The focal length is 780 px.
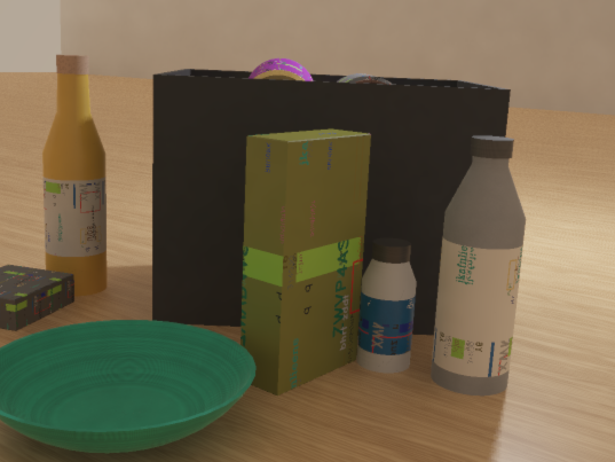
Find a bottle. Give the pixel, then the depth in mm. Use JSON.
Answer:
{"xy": [479, 275], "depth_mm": 563}

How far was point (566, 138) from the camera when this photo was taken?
8.401 ft

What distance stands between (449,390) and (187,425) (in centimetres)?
22.7

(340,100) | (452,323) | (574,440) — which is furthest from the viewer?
(340,100)

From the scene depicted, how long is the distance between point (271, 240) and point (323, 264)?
53 mm

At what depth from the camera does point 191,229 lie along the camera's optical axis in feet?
2.227

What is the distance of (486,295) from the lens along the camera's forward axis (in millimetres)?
566

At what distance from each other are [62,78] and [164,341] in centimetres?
29.4

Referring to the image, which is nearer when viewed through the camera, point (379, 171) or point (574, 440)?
point (574, 440)

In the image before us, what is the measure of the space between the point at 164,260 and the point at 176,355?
0.129 m

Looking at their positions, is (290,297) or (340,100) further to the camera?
(340,100)

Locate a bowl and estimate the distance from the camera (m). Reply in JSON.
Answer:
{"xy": [113, 383], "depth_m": 0.561}

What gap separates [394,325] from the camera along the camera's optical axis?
23.89 inches

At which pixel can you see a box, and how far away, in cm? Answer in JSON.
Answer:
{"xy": [302, 253], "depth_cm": 55.6}

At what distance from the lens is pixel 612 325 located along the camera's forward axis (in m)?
0.757

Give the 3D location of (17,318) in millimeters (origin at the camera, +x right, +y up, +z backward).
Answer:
(-248, -75, -660)

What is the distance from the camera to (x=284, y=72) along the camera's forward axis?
708mm

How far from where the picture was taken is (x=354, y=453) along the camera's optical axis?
490mm

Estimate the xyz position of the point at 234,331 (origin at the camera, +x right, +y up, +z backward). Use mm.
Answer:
(-65, -89, -687)

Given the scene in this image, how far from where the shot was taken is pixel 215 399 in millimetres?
525
